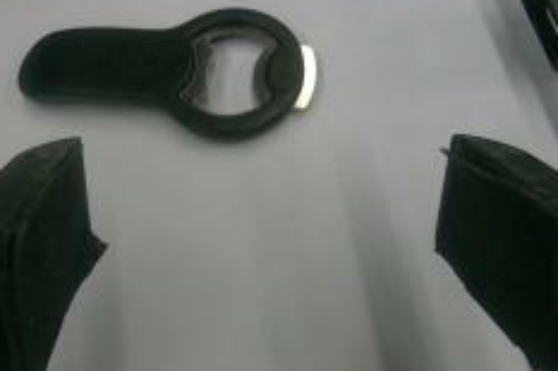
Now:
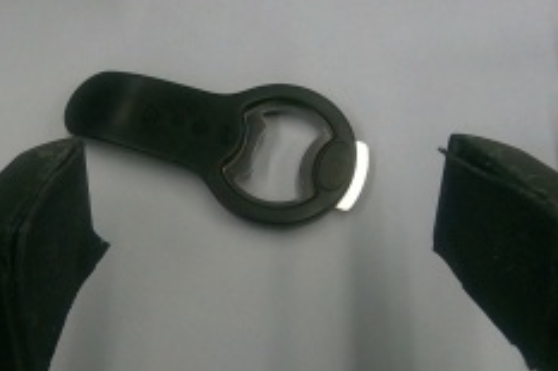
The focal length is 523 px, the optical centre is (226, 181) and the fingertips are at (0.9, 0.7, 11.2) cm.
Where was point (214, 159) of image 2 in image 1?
[169, 87]
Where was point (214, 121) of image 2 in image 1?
[164, 53]
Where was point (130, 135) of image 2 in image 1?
[84, 83]
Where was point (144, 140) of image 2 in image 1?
[99, 84]
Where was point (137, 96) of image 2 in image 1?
[86, 48]
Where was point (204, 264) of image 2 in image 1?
[178, 186]
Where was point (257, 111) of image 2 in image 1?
[203, 38]
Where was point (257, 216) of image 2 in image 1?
[219, 130]
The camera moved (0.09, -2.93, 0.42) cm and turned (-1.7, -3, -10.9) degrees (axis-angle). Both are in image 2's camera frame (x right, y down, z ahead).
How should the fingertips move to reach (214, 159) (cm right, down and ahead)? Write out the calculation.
Same point in image 1: (169, 87)
Lens distortion: small
Without the rotation = (169, 87) rotated by (1.7, 3, 10.9) degrees = (216, 65)
Parallax in y = 65 - 159 = -94 px
Pixels from centre = 65 - 181 = -116 px
Depth = (focal length * move down - pixels from centre * move ahead) / parallax = (523 * (-2.93) - (-116) * 0.42) / (-94) = (-1532.39 - (-48.72)) / (-94) = -1483.67 / (-94) = 15.8 cm
Right of the camera = (x - centre x) * depth / focal length = (214 - 226) * 15.8 / 523 = -0.4 cm
Down from the camera = (y - centre y) * depth / focal length = (159 - 181) * 15.8 / 523 = -0.7 cm
Offset = (right, down, depth) - fingertips = (-0.4, -0.7, 15.8) - (0.9, 0.7, 11.2) = (-1.3, -1.4, 4.6) cm
Would the fingertips close on that exact spot? no
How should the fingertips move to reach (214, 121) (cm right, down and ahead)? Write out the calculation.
Same point in image 1: (164, 53)
Lens distortion: small
Without the rotation = (164, 53) rotated by (1.7, 3, 10.9) degrees = (218, 30)
Parallax in y = 30 - 121 = -91 px
Pixels from centre = 30 - 181 = -151 px
Depth = (focal length * move down - pixels from centre * move ahead) / parallax = (523 * (-2.93) - (-151) * 0.42) / (-91) = (-1532.39 - (-63.42)) / (-91) = -1468.97 / (-91) = 16.1 cm
Right of the camera = (x - centre x) * depth / focal length = (214 - 226) * 16.1 / 523 = -0.4 cm
Down from the camera = (y - centre y) * depth / focal length = (121 - 181) * 16.1 / 523 = -1.8 cm
Offset = (right, down, depth) - fingertips = (-0.4, -1.8, 16.1) - (0.9, 0.7, 11.2) = (-1.3, -2.5, 4.9) cm
Would the fingertips close on that exact spot? no
